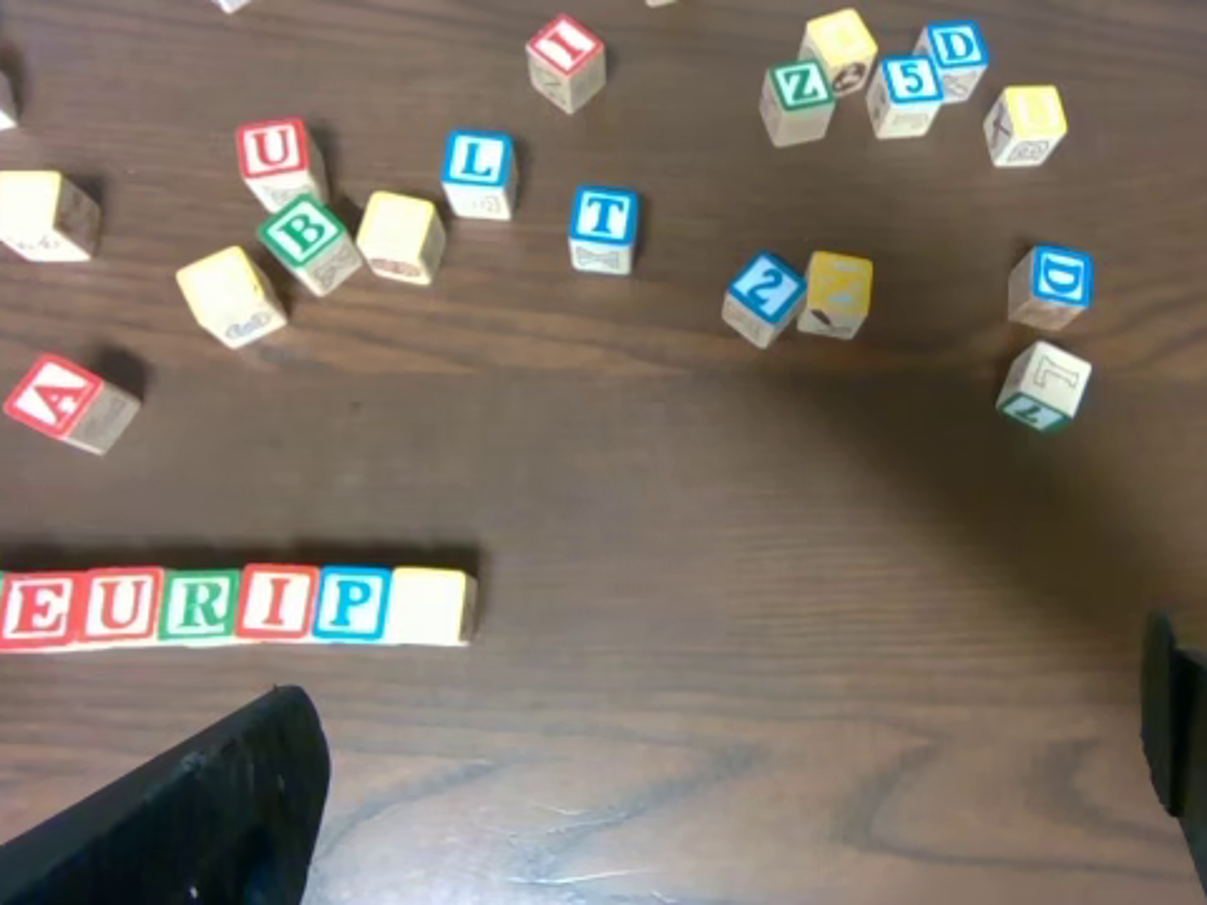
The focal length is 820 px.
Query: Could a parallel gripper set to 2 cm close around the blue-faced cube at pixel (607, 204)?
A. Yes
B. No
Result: B
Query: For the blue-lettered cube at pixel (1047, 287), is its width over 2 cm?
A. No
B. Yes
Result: B
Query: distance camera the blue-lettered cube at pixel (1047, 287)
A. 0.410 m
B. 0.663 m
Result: A
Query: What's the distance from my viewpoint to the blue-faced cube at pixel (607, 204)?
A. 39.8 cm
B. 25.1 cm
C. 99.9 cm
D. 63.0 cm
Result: A
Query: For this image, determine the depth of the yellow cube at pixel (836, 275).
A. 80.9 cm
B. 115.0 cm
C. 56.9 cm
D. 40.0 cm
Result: D
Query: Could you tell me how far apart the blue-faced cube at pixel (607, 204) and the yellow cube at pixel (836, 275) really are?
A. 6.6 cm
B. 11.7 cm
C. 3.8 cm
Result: B
